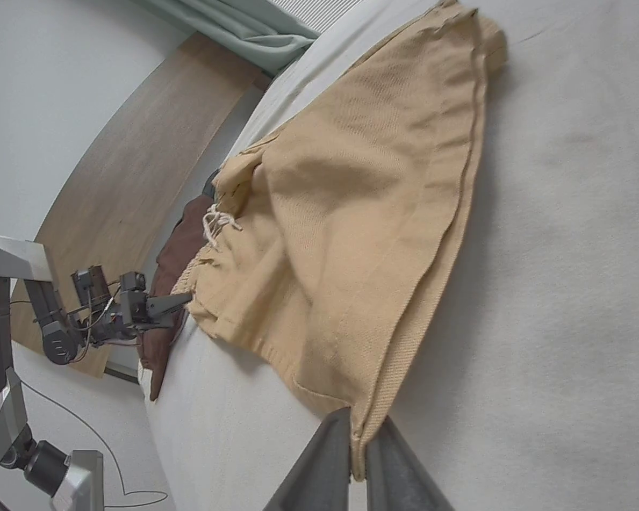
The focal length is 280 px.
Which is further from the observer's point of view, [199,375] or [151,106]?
[151,106]

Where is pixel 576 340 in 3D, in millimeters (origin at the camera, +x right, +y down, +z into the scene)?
(80, 27, 63)

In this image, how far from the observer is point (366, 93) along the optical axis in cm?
17.1

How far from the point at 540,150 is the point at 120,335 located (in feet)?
1.708

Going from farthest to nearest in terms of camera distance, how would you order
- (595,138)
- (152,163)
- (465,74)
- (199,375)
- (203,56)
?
(203,56), (152,163), (199,375), (465,74), (595,138)

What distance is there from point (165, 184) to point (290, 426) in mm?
1072

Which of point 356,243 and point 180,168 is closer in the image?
point 356,243

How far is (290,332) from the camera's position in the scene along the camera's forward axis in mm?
183

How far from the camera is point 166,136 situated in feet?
3.291

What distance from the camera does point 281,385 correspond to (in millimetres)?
176

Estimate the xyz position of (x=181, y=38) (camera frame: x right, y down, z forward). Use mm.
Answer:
(-678, -1023, 1070)

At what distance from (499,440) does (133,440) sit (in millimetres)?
1279

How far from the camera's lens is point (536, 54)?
117mm

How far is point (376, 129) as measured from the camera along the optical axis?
0.159 meters

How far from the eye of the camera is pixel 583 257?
71mm

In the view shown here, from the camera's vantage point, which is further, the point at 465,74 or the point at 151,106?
the point at 151,106

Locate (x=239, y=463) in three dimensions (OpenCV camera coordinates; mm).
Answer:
(-62, 151, 173)

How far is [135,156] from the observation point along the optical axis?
0.927 metres

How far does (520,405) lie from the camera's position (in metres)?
0.069

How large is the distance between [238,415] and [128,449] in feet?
3.633

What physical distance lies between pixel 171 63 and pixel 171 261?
3.408 feet

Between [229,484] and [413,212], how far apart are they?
9.07 inches

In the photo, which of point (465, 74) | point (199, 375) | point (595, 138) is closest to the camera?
point (595, 138)
